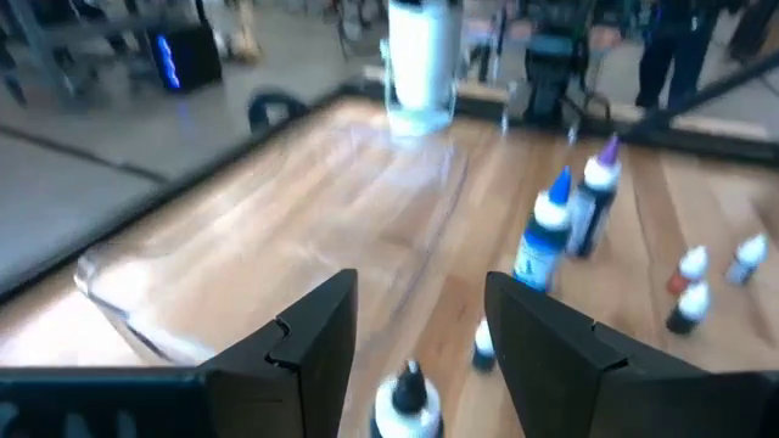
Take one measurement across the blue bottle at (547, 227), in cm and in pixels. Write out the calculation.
Real size ≈ 3.2 cm
Edge pixels: (528, 220), (568, 235)
Size in the image = √((568 - 528)² + (235 - 220)²) = 43 px
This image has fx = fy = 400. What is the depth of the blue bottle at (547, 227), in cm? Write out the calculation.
Distance from the camera = focal length · real size / size in the image = 400 · 3.2 / 43 = 29.8 cm
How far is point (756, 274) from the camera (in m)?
0.39
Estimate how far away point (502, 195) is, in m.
0.50
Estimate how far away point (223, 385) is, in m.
0.04
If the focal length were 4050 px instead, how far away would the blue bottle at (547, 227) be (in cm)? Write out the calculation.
Distance from the camera = focal length · real size / size in the image = 4050 · 3.2 / 43 = 301.4 cm
